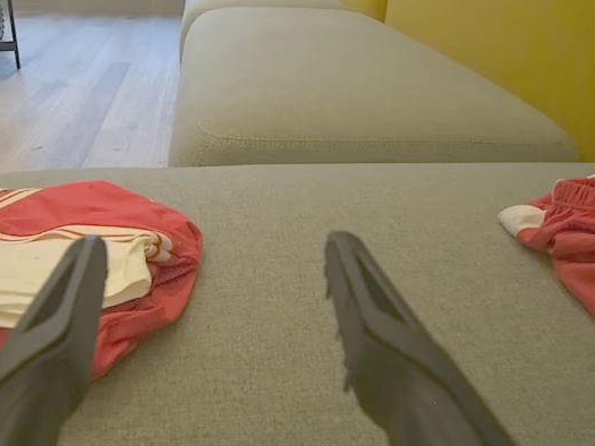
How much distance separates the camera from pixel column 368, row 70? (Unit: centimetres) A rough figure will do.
96 centimeters.
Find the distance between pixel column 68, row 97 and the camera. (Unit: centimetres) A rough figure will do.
193 centimeters.
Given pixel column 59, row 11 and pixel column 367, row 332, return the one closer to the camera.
Pixel column 367, row 332.
